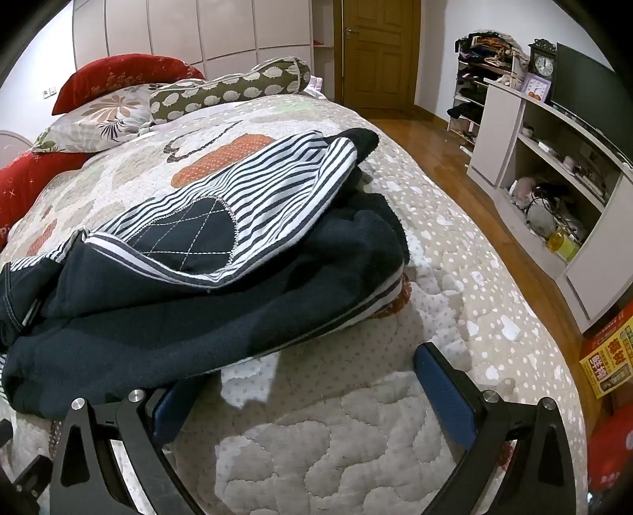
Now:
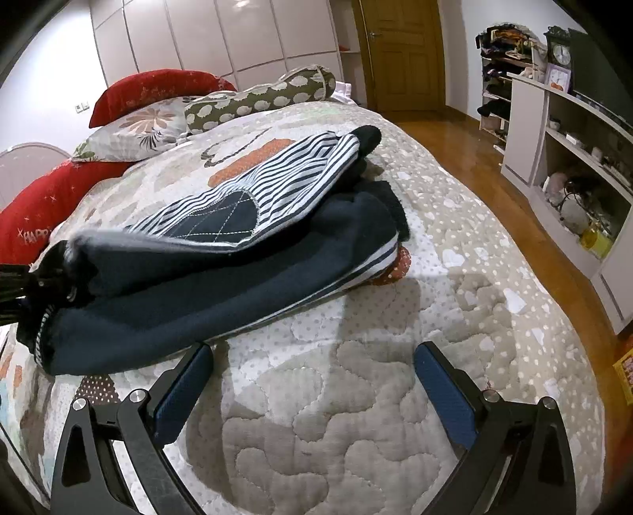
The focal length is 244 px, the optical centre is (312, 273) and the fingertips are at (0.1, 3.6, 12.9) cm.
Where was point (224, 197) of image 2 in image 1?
[192, 203]
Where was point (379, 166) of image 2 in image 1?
[367, 173]
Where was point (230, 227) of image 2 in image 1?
[202, 246]
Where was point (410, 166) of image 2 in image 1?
[397, 175]
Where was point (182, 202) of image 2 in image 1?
[143, 206]
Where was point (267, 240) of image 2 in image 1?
[254, 271]
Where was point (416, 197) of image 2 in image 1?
[409, 212]
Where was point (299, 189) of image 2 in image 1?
[284, 201]
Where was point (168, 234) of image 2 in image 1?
[126, 249]
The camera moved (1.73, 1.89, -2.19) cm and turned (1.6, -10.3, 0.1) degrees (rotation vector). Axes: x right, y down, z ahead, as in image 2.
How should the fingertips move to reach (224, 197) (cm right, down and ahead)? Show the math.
In image 1: (192, 203)
Lens distortion: too large to triangulate
Depth by eye ≈ 18.6 cm
Right of the camera ≈ -7.2 cm
Down from the camera ≈ -6.3 cm
Offset = (right, down, depth) - fingertips = (-7.2, -6.3, 18.6) - (0.1, 3.6, 12.9) = (-7.3, -9.9, 5.7) cm
Is that point where the fingertips would close? no
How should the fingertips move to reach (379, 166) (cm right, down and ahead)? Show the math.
In image 1: (367, 173)
Lens distortion: too large to triangulate
Depth by eye ≈ 20.2 cm
Right of the camera ≈ 6.2 cm
Down from the camera ≈ -9.7 cm
Offset = (right, down, depth) - fingertips = (6.2, -9.7, 20.2) - (0.1, 3.6, 12.9) = (6.1, -13.3, 7.3) cm
Is that point where the fingertips would close? no
